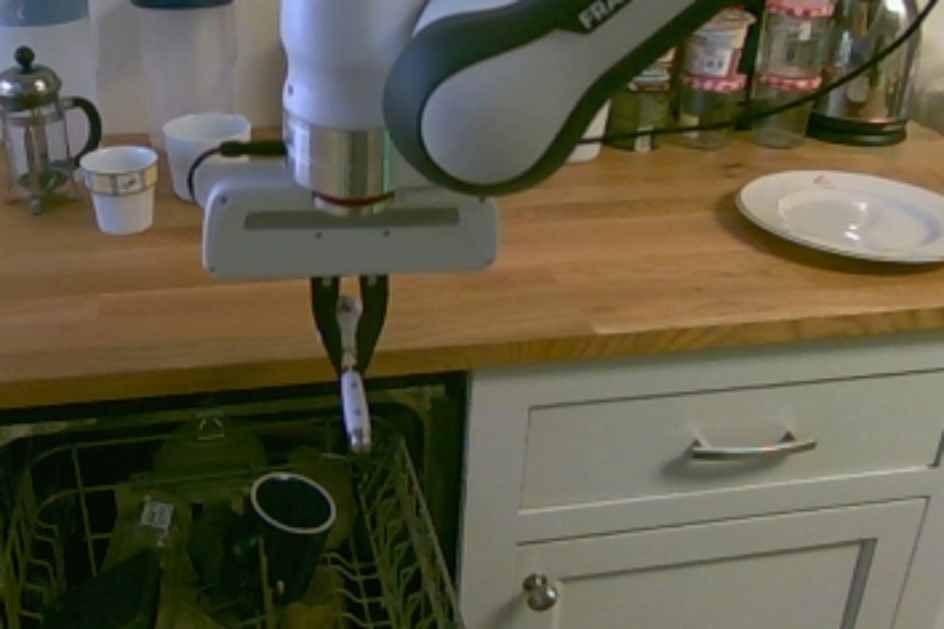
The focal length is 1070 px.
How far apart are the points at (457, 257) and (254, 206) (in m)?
0.141
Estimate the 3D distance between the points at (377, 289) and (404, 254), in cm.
3.8
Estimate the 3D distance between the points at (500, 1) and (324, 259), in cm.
22.9
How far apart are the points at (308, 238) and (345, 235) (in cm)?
2.5
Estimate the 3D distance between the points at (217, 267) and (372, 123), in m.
0.156
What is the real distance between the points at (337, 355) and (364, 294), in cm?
5.8
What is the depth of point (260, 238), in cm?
70.1
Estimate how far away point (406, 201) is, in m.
0.680
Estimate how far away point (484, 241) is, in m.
0.709
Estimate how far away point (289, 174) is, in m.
0.677
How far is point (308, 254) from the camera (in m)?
0.710
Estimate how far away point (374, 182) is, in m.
0.654
